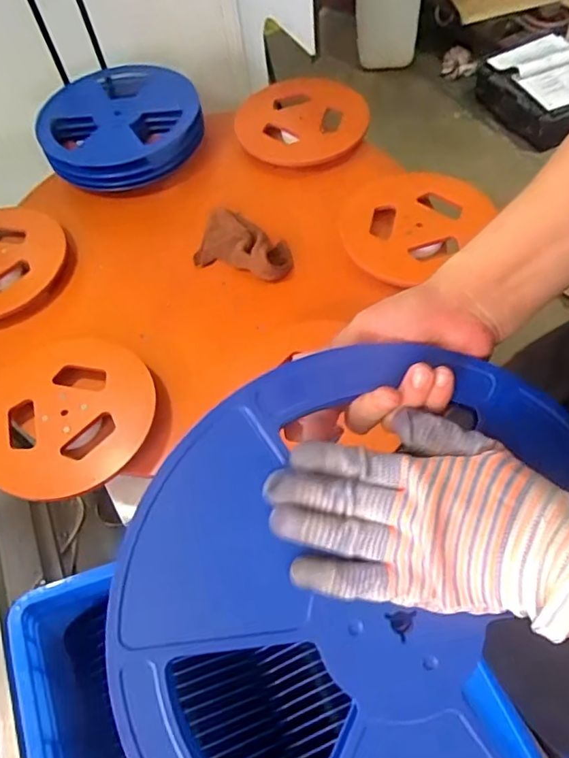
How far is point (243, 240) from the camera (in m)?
0.947
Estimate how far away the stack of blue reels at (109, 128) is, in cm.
110.8
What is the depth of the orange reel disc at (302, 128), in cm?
109.1
